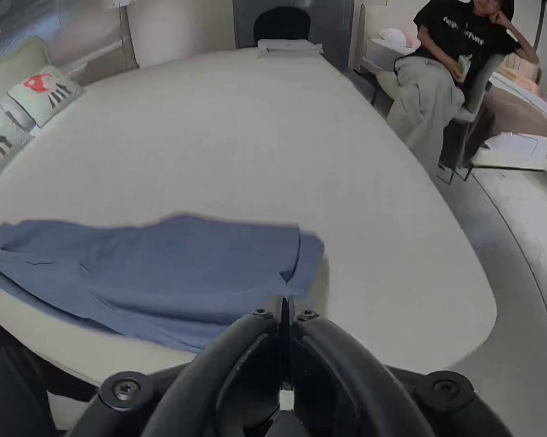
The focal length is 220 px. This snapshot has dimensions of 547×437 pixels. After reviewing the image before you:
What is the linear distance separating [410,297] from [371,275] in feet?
0.170

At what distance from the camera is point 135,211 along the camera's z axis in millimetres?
293

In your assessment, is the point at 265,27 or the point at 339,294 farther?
the point at 265,27

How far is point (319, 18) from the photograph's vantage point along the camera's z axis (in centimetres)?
195.7

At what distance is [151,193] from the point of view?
314mm

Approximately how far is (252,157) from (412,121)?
0.610m

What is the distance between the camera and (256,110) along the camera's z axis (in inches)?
18.50

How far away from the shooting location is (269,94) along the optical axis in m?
0.533

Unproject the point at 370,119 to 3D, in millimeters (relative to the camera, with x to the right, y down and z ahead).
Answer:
(221, -225, 447)

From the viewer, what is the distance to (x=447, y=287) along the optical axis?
201 millimetres

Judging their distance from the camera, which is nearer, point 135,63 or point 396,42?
point 396,42

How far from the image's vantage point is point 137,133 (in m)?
0.445

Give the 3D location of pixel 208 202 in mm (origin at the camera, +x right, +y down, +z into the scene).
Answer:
(-89, -21, 298)

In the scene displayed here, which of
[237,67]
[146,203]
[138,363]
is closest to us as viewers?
[138,363]

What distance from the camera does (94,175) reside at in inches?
14.01

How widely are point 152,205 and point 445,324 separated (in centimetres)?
40.0

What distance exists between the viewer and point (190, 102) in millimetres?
527

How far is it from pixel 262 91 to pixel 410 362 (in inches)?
25.54

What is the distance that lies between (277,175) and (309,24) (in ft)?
6.017

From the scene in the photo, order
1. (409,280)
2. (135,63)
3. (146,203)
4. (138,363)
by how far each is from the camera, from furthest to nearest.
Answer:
(135,63) → (146,203) → (409,280) → (138,363)

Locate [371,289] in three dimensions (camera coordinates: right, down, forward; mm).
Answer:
(101, 76, 213)

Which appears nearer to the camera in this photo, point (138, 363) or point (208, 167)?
point (138, 363)

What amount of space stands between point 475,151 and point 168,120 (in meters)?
1.445
